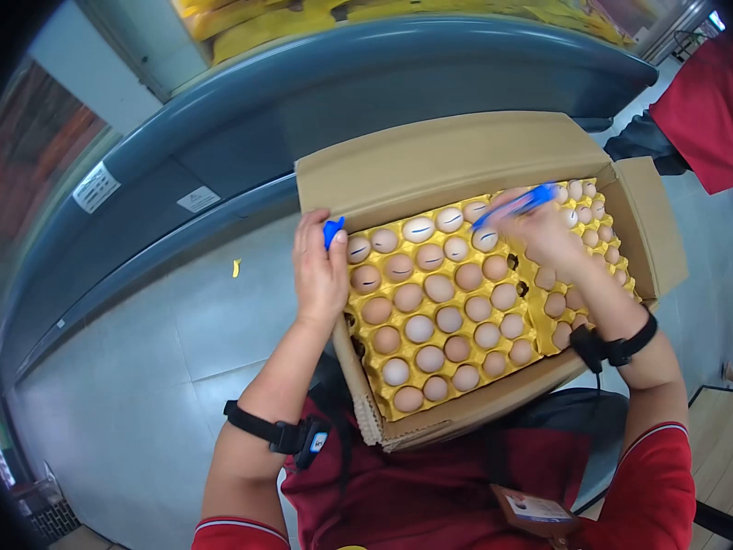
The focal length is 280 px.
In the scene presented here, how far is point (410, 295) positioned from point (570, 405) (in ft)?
1.007

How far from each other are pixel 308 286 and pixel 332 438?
27.0 centimetres

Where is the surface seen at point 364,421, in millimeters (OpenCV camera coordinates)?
(-5, 190, 333)

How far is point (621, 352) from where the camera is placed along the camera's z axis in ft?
0.697

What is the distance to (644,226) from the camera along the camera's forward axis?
346 mm

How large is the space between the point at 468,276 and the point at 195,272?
76.4 centimetres

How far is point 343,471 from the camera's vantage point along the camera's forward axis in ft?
1.157

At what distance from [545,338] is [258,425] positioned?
454 millimetres

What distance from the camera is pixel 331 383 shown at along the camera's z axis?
0.417m

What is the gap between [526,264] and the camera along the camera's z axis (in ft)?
1.405

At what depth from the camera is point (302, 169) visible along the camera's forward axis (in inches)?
16.90

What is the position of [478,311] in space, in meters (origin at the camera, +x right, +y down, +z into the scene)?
(0.178, 0.057, 0.422)

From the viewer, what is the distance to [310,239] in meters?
0.322

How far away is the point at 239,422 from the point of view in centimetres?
24.8

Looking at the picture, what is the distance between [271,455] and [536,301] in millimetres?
457

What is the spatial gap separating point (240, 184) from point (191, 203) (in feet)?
0.326

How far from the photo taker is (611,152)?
0.523 m

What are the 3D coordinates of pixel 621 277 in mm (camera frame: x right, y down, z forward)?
(521, -1, 401)
